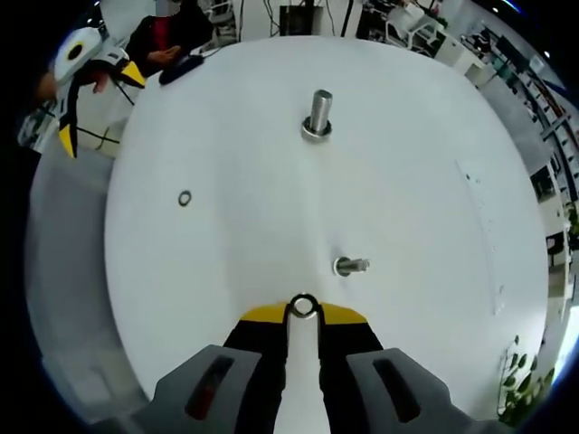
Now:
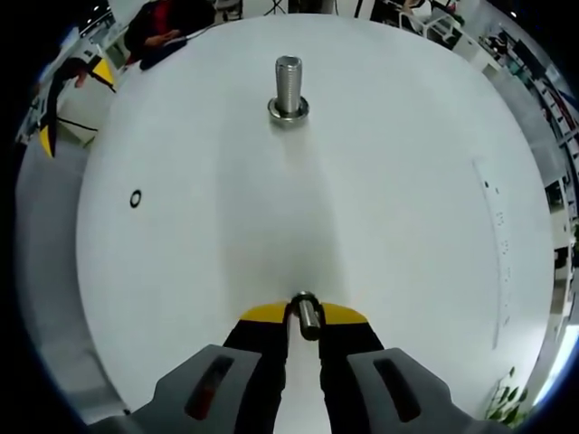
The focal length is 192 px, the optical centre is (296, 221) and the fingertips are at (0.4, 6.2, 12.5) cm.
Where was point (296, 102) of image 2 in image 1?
[324, 123]
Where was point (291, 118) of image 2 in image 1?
[319, 136]
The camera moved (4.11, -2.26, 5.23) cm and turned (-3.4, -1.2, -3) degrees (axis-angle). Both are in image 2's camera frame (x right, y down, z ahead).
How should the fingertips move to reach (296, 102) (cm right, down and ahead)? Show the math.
Same point in image 1: (324, 123)
Lens distortion: too large to triangulate
Estimated depth ≈ 13.4 cm
Right of the camera ≈ 0.0 cm
Down from the camera ≈ -9.6 cm
From the fingertips = (right, down, depth) - fingertips = (0.0, -9.6, 13.4) - (0.4, 6.2, 12.5) = (-0.4, -15.8, 0.9) cm
Would the fingertips close on that exact spot? no
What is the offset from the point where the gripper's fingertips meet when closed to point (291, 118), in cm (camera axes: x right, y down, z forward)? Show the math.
Same point in image 1: (319, 136)
Lens distortion: too large to triangulate
Estimated depth ≈ 14.5 cm
Right of the camera ≈ -0.4 cm
Down from the camera ≈ -8.6 cm
From the fingertips = (right, down, depth) - fingertips = (-0.4, -8.6, 14.5) - (0.4, 6.2, 12.5) = (-0.8, -14.8, 2.0) cm
Would the fingertips close on that exact spot? no
